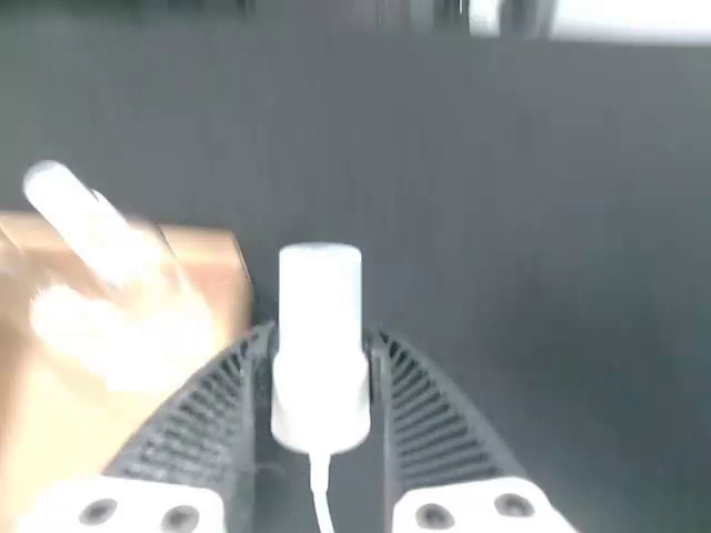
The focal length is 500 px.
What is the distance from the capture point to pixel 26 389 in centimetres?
29.4

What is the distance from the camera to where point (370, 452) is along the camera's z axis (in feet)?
0.931

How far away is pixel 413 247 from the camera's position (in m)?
0.327

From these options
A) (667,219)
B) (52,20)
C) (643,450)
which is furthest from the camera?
(52,20)

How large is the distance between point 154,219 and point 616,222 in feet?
1.000

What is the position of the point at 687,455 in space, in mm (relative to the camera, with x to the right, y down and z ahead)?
(191, 110, 282)

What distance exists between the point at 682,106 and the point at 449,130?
0.171 m

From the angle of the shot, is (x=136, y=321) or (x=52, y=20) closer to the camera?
(x=136, y=321)

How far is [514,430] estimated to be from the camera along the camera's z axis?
0.944ft

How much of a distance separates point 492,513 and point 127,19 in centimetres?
43.7

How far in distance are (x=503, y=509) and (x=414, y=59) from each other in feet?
1.182

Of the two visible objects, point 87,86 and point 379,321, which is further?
point 87,86

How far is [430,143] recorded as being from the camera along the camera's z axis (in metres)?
0.355

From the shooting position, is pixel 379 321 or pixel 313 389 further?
pixel 379 321

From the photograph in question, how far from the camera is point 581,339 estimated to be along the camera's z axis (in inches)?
12.04

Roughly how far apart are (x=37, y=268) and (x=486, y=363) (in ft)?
0.927

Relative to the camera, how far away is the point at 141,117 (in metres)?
0.363

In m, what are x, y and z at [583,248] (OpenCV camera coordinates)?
(0.152, -0.008, 0.326)

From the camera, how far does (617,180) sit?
0.343 m

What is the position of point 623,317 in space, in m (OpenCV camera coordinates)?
(0.170, 0.035, 0.310)

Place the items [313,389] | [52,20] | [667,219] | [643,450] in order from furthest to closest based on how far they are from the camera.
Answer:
[52,20] → [667,219] → [643,450] → [313,389]

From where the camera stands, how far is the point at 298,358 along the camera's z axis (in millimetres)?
114

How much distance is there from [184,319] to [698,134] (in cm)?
37.2
